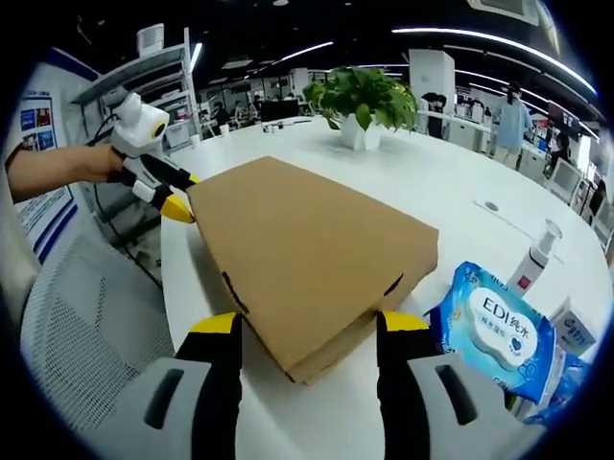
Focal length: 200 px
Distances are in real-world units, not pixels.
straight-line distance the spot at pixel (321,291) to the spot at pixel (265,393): 4.8 inches
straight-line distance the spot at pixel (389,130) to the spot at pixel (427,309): 38.7 inches
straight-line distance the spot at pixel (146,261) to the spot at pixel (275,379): 70.1 inches
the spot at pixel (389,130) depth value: 35.8 inches
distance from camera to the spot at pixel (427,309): 7.1 inches
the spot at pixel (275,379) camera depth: 5.6 inches
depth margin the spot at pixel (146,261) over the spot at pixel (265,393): 46.0 inches
